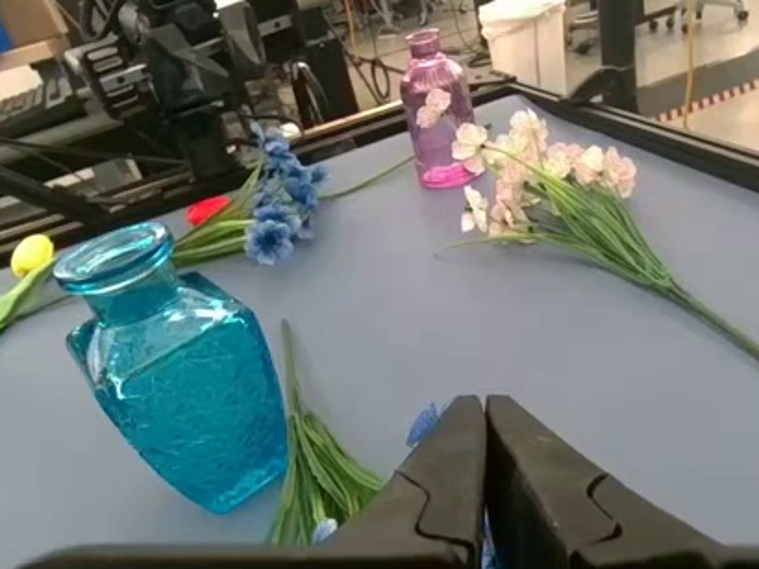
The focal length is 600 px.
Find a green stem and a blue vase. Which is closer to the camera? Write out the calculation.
Green stem: pixel (352, 191), depth: about 63.8 cm
Blue vase: pixel (171, 347), depth: about 24.3 cm
Comparison: 24.3 < 63.8
Answer: blue vase
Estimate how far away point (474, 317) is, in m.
0.405
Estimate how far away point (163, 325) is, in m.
0.246
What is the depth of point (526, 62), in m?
3.244
